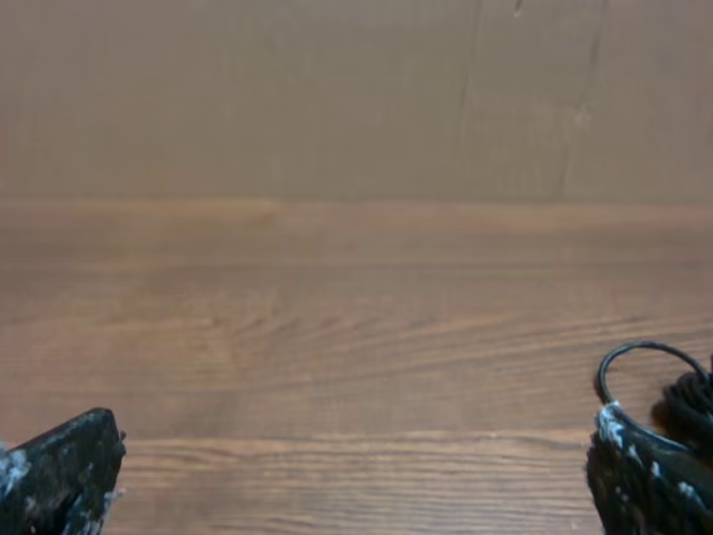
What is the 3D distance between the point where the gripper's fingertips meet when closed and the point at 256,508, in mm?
194

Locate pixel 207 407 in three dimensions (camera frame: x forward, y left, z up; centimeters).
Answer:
(31.5, 9.7, -9.2)

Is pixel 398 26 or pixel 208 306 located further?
pixel 398 26

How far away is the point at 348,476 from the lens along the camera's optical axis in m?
0.275

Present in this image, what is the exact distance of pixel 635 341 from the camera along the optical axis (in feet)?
1.269

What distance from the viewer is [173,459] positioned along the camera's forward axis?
281 mm

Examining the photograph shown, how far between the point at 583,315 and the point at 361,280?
19.8 centimetres

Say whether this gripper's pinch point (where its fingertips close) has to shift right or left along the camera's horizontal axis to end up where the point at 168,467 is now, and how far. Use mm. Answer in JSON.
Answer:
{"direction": "left", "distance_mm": 108}

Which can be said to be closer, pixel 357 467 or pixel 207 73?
pixel 357 467

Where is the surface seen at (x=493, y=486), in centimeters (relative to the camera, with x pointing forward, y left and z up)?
(27.1, -7.8, -12.4)

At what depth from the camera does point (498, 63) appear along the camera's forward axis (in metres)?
0.552

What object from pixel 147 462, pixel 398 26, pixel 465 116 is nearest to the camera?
pixel 147 462

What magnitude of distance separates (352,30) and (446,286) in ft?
0.990

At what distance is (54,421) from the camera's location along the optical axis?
0.302 m

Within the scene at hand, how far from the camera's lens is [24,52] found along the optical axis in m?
0.528

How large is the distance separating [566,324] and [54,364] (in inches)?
15.72

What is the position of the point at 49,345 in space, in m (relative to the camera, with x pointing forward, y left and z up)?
(0.363, 0.231, -0.059)

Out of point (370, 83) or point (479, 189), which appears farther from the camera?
point (479, 189)

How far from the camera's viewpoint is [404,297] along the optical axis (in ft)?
1.413

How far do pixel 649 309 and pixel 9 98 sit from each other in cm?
70.9

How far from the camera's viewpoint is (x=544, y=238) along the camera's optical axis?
540 millimetres

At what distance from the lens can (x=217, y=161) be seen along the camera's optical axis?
23.44 inches

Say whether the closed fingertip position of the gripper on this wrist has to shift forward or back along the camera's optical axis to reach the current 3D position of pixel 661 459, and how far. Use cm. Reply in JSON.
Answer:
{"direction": "back", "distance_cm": 2.1}

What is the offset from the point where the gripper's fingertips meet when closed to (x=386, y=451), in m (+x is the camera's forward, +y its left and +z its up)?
(0.195, -0.018, -0.077)

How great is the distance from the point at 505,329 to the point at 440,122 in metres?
0.294

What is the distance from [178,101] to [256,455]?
433mm

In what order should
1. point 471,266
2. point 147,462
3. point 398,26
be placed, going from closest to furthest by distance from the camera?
point 147,462 → point 471,266 → point 398,26
